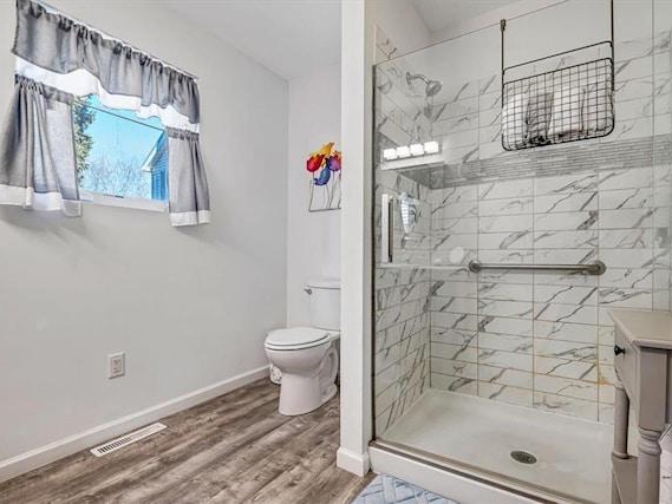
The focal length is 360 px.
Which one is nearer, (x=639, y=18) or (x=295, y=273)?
(x=639, y=18)

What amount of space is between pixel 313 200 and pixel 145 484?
6.46 ft

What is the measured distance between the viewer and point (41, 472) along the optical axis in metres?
1.54

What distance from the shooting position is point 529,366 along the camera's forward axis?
1.94 meters

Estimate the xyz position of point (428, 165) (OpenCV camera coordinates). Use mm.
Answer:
(536, -500, 2050)

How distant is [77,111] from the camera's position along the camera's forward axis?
1764mm

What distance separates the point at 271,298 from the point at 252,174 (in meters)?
0.94

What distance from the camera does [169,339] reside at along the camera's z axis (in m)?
2.11

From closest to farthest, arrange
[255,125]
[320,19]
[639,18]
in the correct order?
[639,18] < [320,19] < [255,125]

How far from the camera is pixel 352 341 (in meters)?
1.57

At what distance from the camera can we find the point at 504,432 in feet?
5.77

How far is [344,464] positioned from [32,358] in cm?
141

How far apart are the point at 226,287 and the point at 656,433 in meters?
2.21

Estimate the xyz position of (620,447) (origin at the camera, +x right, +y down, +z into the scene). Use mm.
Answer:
(1010, 695, 1229)

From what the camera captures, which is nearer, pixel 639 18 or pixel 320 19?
pixel 639 18

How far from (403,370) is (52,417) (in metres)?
1.65

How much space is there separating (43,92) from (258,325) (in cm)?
176

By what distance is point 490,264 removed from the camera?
2.03 meters

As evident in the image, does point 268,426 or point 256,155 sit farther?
point 256,155

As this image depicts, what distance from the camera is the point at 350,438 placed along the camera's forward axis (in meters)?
1.55

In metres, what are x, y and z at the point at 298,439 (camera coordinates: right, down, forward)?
(-0.19, 0.94, 1.78)

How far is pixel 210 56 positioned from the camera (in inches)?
91.7

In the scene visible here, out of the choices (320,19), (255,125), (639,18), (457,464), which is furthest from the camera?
(255,125)
